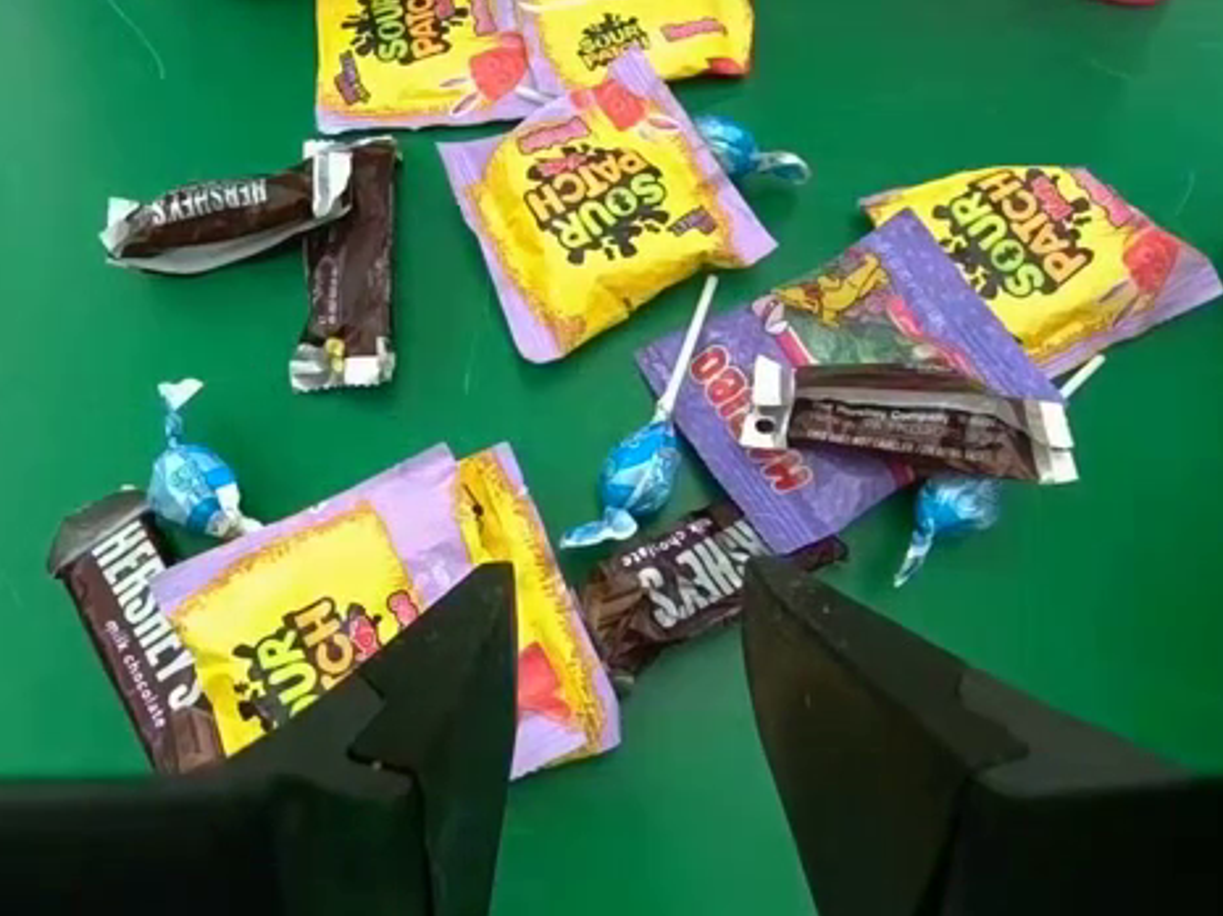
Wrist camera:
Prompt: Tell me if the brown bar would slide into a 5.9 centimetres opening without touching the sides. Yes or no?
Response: yes

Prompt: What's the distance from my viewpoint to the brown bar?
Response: around 20.2 centimetres

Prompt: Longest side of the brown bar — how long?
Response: around 4.8 centimetres

